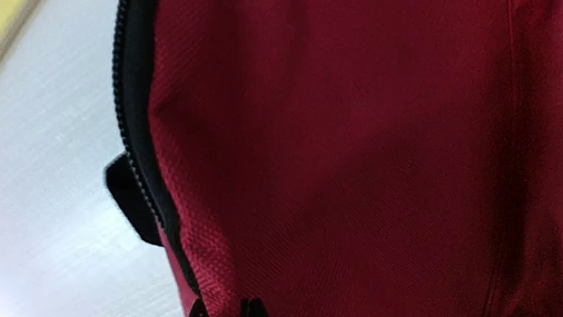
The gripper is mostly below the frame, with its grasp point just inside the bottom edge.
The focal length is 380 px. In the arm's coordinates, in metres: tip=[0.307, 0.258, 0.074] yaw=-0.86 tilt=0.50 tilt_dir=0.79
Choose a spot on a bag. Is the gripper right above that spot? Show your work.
Bag: pixel (356, 73)
Where the gripper would land: (244, 311)
Offset right in the image ≈ 0.045 m
Offset up in the image ≈ 0.071 m
Image right, in the arm's axes = (cos(yaw), sin(yaw)) = (cos(-0.86), sin(-0.86)) = (0.652, -0.758)
Image up, in the arm's axes = (-sin(yaw), cos(yaw)) = (0.758, 0.652)
Move = offset right * image right + offset up * image up = 0.045 * (0.652, -0.758) + 0.071 * (0.758, 0.652) = (0.083, 0.012) m
Goal = tip + move = (0.307, 0.258) + (0.083, 0.012) = (0.390, 0.270) m
Length of the move = sqrt(0.083^2 + 0.012^2) = 0.084 m
Lined up (within 0.02 m)? 0.084 >= 0.02, so no
